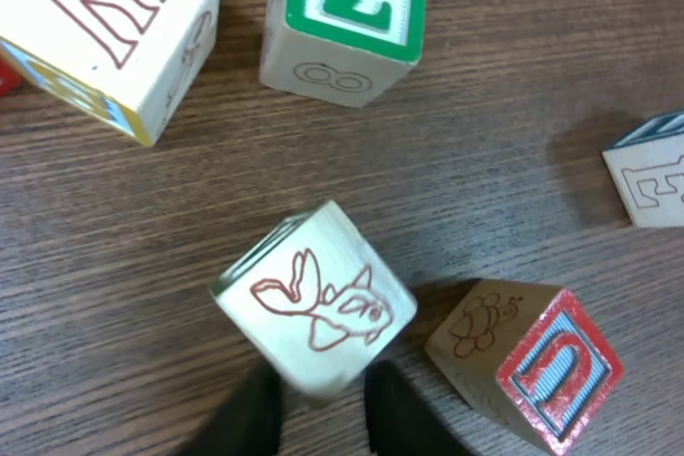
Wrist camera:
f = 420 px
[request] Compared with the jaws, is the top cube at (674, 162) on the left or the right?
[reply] Pretty sure it's right.
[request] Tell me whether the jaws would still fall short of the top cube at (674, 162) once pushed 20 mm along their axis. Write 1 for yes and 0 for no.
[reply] 1
